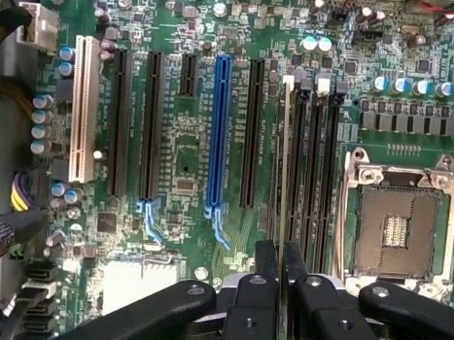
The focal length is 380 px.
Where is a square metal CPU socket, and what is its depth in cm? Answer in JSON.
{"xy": [397, 217], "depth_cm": 24.0}
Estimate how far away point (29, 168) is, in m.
0.22
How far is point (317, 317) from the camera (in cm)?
8.9
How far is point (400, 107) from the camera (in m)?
0.24
